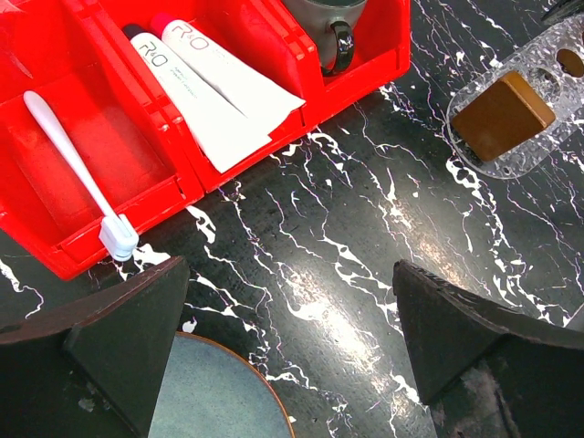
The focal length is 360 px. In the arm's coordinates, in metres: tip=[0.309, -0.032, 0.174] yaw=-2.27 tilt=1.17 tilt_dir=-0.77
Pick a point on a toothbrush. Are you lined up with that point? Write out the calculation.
Toothbrush: at (119, 236)
Spot straight below the gripper: (257, 299)
Offset right in the picture ~ -0.099 m
Offset up in the picture ~ 0.034 m
Picture right, in the arm's axes = (cos(yaw), sin(yaw)) = (cos(-2.27), sin(-2.27)) = (-0.644, -0.765)
Picture up, in the arm's axes = (-sin(yaw), cos(yaw)) = (0.765, -0.644)
Move = offset right * picture right + offset up * picture up = -0.099 * (-0.644, -0.765) + 0.034 * (0.765, -0.644) = (0.090, 0.054) m
Target = tip + move = (0.309, -0.032) + (0.090, 0.054) = (0.399, 0.022) m
Length of the move = sqrt(0.090**2 + 0.054**2) = 0.105 m
Lined up (within 0.02 m)? 0.105 >= 0.02, so no
